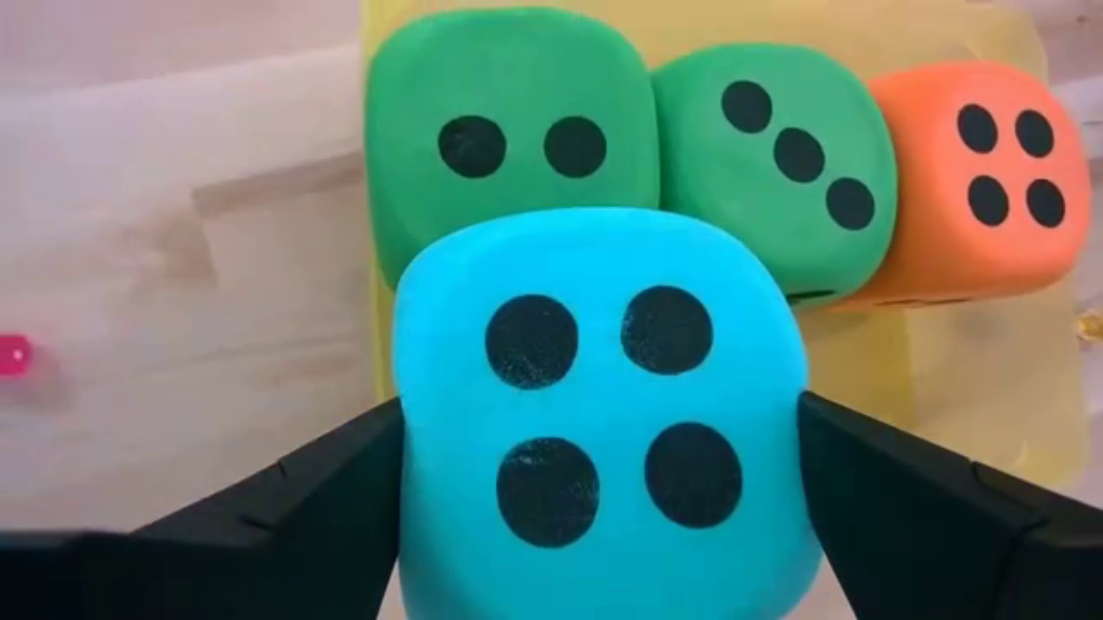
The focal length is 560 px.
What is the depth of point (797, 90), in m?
0.164
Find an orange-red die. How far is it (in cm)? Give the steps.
Position in the image: (974, 173)
Endpoints: (967, 61), (967, 298)
Span in the image = 298 - 61 = 237 px
Actual span ≈ 7.7 cm
Depth = focal length × actual span / span in the image = 560 × 7.7 / 237 = 18.2 cm
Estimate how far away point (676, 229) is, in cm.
9.9
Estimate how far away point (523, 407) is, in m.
0.091
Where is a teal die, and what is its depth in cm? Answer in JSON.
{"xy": [600, 400], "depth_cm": 9.3}
